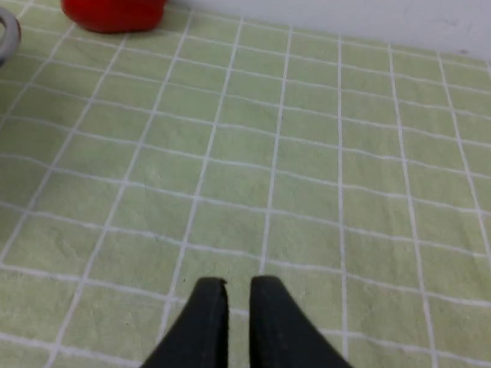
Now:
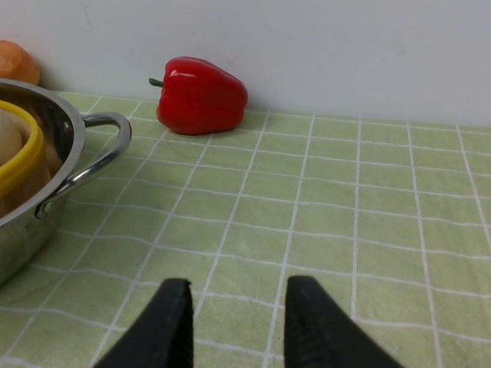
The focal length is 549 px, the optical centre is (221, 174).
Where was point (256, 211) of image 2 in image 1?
[170, 132]
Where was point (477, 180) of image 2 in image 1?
[403, 108]
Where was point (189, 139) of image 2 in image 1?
[100, 39]
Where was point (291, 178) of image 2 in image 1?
[212, 95]
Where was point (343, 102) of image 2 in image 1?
[275, 7]
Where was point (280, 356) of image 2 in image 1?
[183, 300]
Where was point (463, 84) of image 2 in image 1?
[402, 0]
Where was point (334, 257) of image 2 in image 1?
[249, 190]
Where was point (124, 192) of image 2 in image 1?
[19, 100]
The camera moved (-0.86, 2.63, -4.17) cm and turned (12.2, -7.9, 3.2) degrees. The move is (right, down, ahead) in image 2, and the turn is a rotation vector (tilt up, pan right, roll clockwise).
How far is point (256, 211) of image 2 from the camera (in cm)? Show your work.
Same point in image 1: (170, 132)
Lens distortion: small
Without the rotation = (170, 132) rotated by (-12.2, 7.9, -3.2) degrees = (247, 250)
Shift in y = 250 − 211 = 39 px
Pixels from centre = 250 − 174 = 76 px
Depth = (focal length × move down − pixels from centre × move ahead) ÷ shift = (549 × 2.63 − 76 × (-4.17)) ÷ 39 = (1443.87 − (-316.92)) ÷ 39 = 1760.79 ÷ 39 = 45.1 cm
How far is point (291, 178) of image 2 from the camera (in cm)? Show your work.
Same point in image 1: (212, 95)
Lens distortion: small
Without the rotation = (212, 95) rotated by (-12.2, 7.9, -3.2) degrees = (287, 211)
Shift in y = 211 − 178 = 33 px
Pixels from centre = 211 − 174 = 37 px
Depth = (focal length × move down − pixels from centre × move ahead) ÷ shift = (549 × 2.63 − 37 × (-4.17)) ÷ 33 = (1443.87 − (-154.29)) ÷ 33 = 1598.16 ÷ 33 = 48.4 cm
